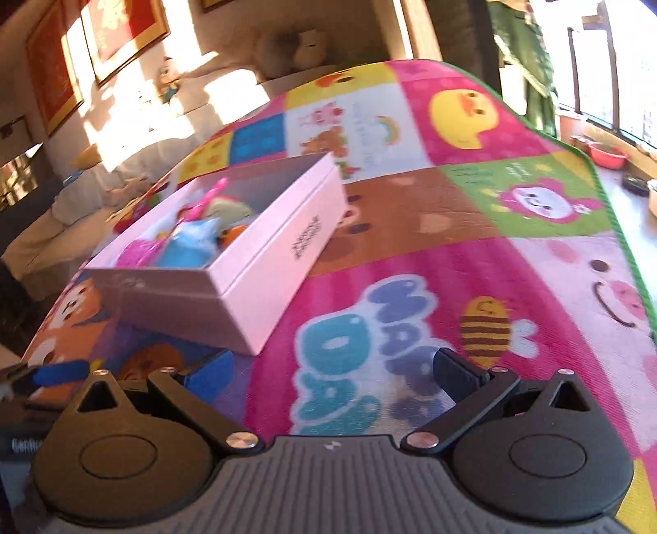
Q1. Work out which of the box near [263, 270] and the mat near [472, 229] is closer to the camera. Reply in plain English.
A1. Looks like the box.

Q2. Work out which of the point at [240, 284] and the point at [546, 83] is closer to the camera. Reply in plain English.
A2. Looks like the point at [240, 284].

Q3. Work out which of the point at [212, 171] and the point at [541, 127] is closer to the camera. Reply in plain English.
A3. Looks like the point at [212, 171].

Q4. Work out which of the point at [590, 264] and the point at [82, 185] is closer to the camera. Reply in plain English.
A4. Looks like the point at [590, 264].

Q5. How far away does the point at [471, 226] sit from the point where this was shot? Reply in plain English.
A5. Estimated at 253 mm.

Q6. Please determine how far apart the mat near [472, 229] and the box near [263, 270] are. Reply in plain English.
A6. Close to 179 mm.

Q7. Between the point at [541, 127] and the point at [212, 171], what's the distance? Reply in plain English.
A7. roughly 1459 mm

